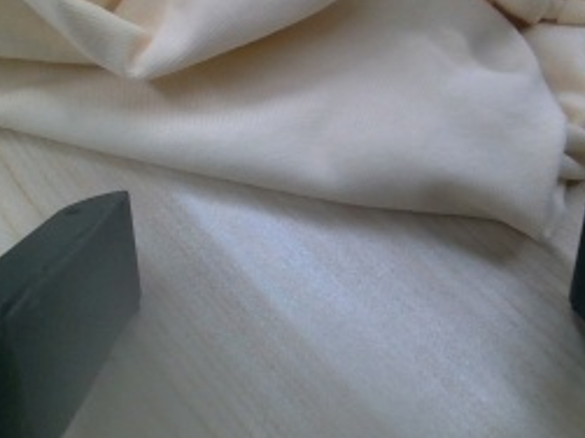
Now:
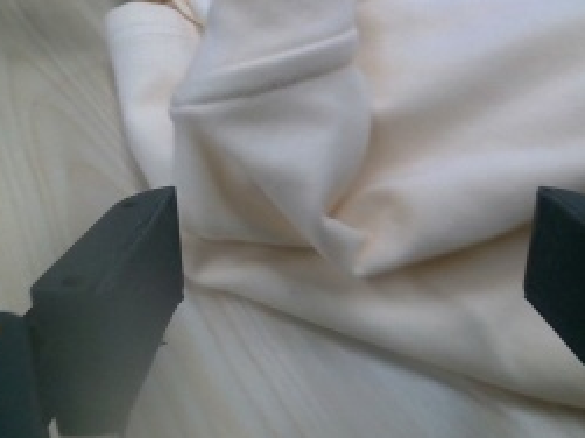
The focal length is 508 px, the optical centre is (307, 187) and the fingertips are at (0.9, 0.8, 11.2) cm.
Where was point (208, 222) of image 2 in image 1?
out of view
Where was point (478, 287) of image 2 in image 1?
[291, 87]
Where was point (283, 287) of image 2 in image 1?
[59, 112]
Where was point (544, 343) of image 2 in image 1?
[362, 142]
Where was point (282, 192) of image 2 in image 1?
out of view
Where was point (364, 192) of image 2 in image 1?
out of view
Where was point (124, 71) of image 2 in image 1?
out of view
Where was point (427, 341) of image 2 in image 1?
[234, 156]
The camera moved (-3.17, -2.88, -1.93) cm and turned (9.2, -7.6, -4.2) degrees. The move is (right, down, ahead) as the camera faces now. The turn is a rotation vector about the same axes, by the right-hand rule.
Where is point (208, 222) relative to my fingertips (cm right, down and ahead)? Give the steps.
Same point in image 1: out of view, so can't triangulate
Depth ≈ 13.4 cm
Right of the camera = (x - centre x) * depth / focal length = (208 - 307) * 13.4 / 508 = -2.6 cm
Down from the camera = (y - centre y) * depth / focal length = (222 - 187) * 13.4 / 508 = 0.9 cm
Offset = (right, down, depth) - fingertips = (-2.6, 0.9, 13.4) - (0.9, 0.8, 11.2) = (-3.5, 0.1, 2.2) cm
Would closing now pinch that exact spot? no
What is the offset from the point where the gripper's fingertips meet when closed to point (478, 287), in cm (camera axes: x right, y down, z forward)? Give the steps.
Same point in image 1: (291, 87)
Lens distortion: small
Without the rotation = (291, 87) rotated by (-9.2, 7.6, 4.2) degrees = (363, 171)
Disparity in y = 171 - 287 = -116 px
Pixels from centre = 171 - 187 = -16 px
Depth = (focal length * move down - pixels from centre * move ahead) / disparity = (508 * (-2.88) - (-16) * (-1.93)) / (-116) = (-1463.04 - 30.88) / (-116) = -1493.92 / (-116) = 12.9 cm
Right of the camera = (x - centre x) * depth / focal length = (478 - 307) * 12.9 / 508 = 4.3 cm
Down from the camera = (y - centre y) * depth / focal length = (287 - 187) * 12.9 / 508 = 2.5 cm
Offset = (right, down, depth) - fingertips = (4.3, 2.5, 12.9) - (0.9, 0.8, 11.2) = (3.4, 1.7, 1.7) cm
Would closing now pinch that exact spot? no
